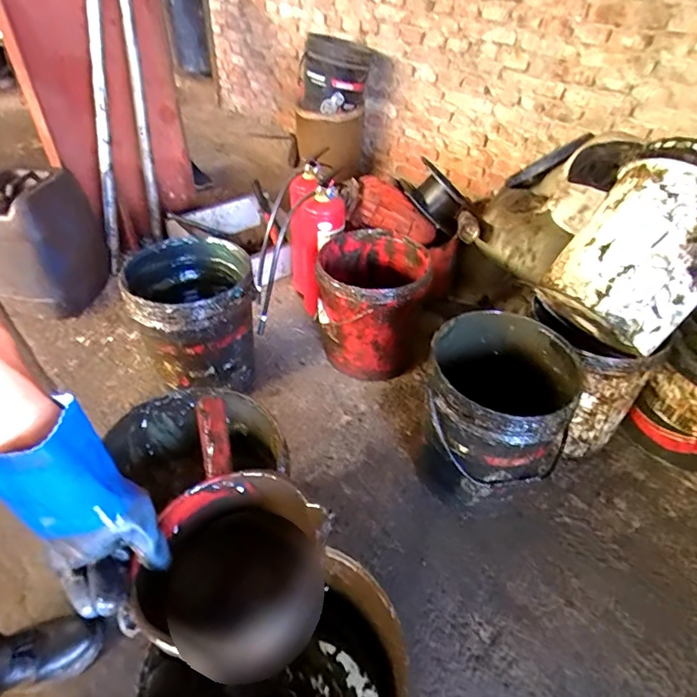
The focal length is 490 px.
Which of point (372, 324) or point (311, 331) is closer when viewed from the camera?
point (372, 324)

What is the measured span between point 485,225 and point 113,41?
54.22 inches

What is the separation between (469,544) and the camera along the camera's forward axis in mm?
1088

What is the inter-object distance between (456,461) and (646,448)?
63.2 cm

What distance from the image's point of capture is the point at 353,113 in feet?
7.444

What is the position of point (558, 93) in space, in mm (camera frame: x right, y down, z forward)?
(760, -925, 1762)

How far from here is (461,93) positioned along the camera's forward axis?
81.52 inches

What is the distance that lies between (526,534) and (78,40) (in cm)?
197.5

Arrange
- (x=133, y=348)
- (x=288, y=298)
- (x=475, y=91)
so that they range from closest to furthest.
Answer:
(x=133, y=348), (x=288, y=298), (x=475, y=91)

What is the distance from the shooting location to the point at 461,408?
91.0 cm

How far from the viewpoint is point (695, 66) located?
1481 mm

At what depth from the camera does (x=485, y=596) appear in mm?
1007

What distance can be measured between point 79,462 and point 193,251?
1.012 m

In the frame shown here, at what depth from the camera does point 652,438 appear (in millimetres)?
1244

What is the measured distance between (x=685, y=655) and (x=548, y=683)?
0.289 m

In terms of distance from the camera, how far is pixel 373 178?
5.310 ft

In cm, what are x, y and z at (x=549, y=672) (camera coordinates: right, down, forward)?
(37.4, 60.2, 90.2)

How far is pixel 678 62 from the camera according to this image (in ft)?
4.901

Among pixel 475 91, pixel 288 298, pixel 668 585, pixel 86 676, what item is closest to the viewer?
pixel 86 676

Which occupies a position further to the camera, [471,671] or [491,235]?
[491,235]

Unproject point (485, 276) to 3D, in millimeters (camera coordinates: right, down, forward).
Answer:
(477, -251, 1695)

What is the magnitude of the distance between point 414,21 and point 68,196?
5.333ft
